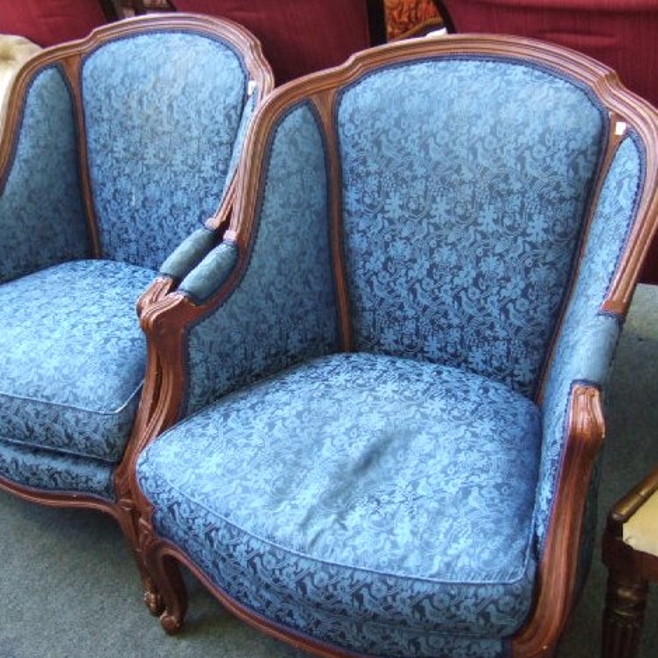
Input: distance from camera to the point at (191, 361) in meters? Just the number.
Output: 2.00
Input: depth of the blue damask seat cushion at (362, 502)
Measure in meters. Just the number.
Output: 1.80
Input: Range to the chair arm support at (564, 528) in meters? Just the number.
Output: 1.67
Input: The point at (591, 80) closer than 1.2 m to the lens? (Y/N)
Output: N
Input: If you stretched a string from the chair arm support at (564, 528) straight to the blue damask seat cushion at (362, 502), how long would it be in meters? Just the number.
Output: 0.27
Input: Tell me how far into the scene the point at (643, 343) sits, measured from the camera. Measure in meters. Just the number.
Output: 2.77
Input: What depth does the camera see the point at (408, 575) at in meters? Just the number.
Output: 1.70
